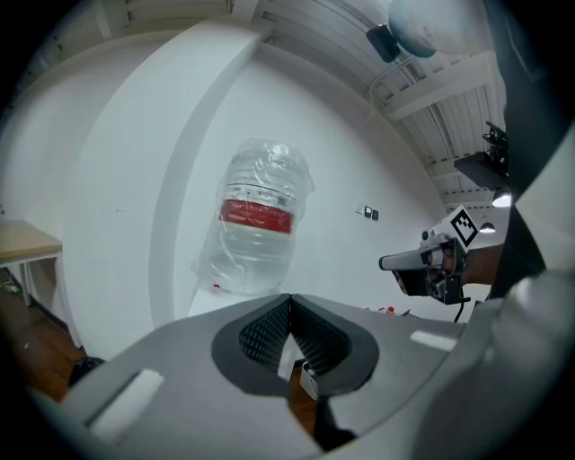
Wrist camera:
Please report the distance between the lens and pixel x=247, y=128.
738mm

I'd like the distance from the camera to pixel x=342, y=106.
1171mm

From the camera's point of view, is pixel x=382, y=218 or pixel x=326, y=243 farther away?
Pixel x=382, y=218

Which is further off, pixel x=364, y=166 or pixel x=308, y=245?
Pixel x=364, y=166

distance camera pixel x=339, y=240
1068mm

Kindly provide the distance between pixel x=308, y=245 and pixel x=364, y=166.
1071mm

From pixel x=382, y=218, how far is pixel x=342, y=106?
1363mm

how far away is pixel x=326, y=243 from pixel x=247, y=128
976mm

